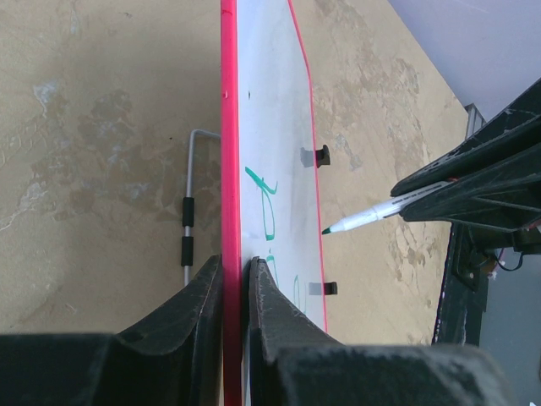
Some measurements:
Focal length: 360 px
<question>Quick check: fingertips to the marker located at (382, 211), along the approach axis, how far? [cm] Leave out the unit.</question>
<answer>6.1</answer>
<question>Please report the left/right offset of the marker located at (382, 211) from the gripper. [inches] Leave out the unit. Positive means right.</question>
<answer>3.3</answer>
